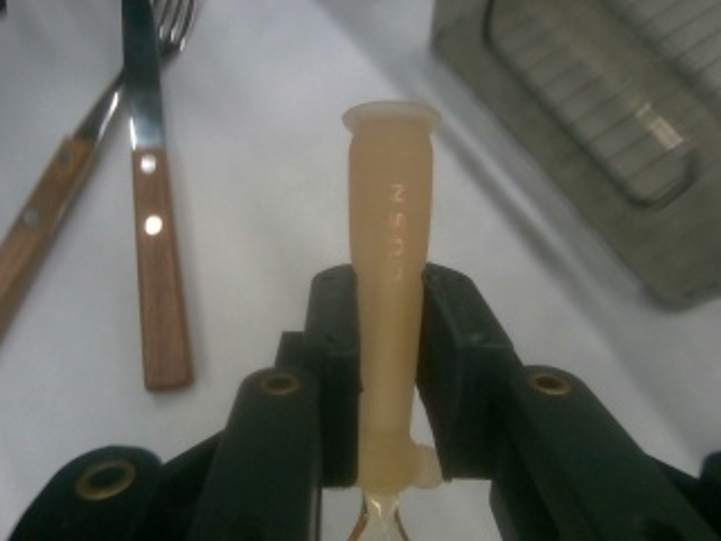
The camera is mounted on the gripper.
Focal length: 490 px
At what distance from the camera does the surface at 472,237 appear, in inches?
Depth: 7.4 inches.
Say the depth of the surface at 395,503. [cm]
Roughly 8.9 centimeters from the viewpoint.
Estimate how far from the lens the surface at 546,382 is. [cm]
Depth: 7.1 centimeters.
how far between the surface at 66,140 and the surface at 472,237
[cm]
It comes to 16.8 centimeters.
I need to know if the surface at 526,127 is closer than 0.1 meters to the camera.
Nope.
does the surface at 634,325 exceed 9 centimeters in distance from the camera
Yep.
